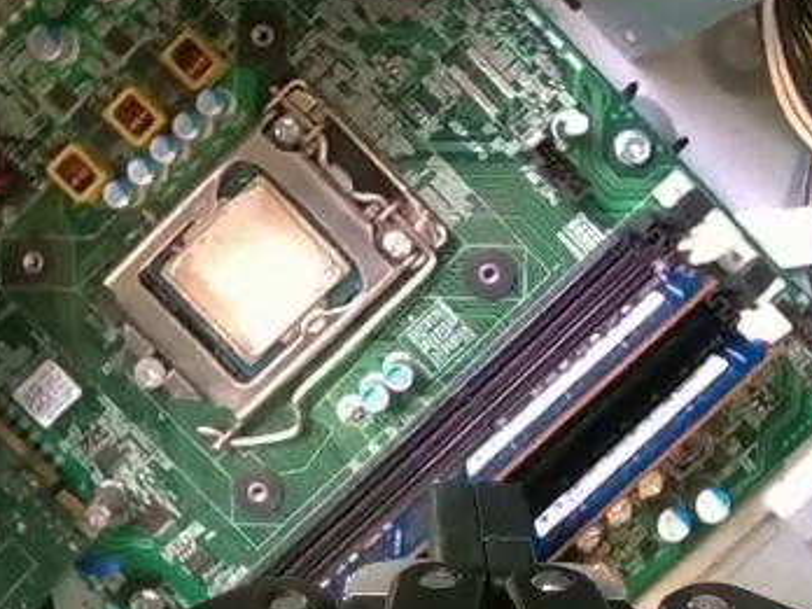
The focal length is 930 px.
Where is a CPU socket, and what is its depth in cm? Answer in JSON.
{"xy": [302, 239], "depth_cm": 20.8}
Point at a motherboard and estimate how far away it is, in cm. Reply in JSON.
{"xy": [241, 227], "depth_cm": 20.8}
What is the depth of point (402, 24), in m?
0.209
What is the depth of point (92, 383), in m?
0.216
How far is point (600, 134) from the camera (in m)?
0.210
